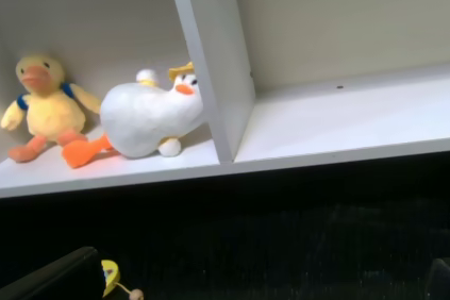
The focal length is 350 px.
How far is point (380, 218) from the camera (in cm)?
34.7
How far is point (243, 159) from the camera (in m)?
0.32
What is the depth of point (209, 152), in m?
0.35
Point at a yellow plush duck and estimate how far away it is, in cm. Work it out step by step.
Position in the image: (54, 118)
Edge pixels: (39, 154), (62, 69)
Size in the image = √((62 - 39)² + (154 - 69)²) = 88 px
Physical size ≈ 11.5 cm
Depth = focal length × physical size / size in the image = 350 × 11.5 / 88 = 45.7 cm
